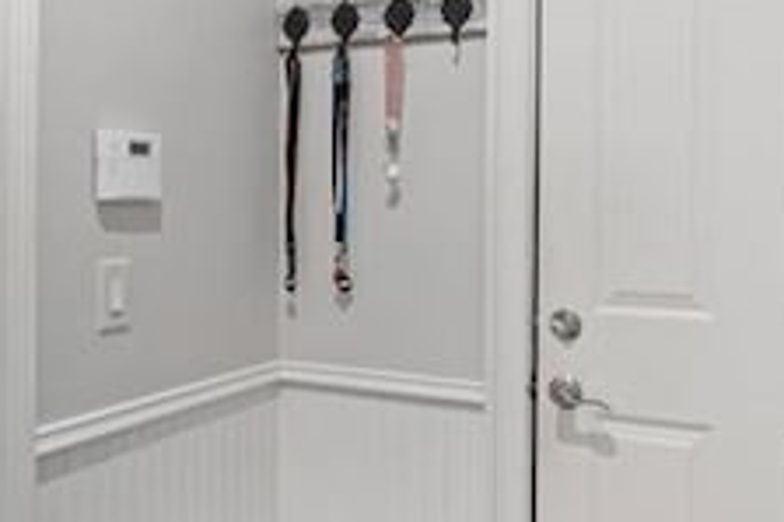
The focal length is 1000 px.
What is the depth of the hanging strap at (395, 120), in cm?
206.4
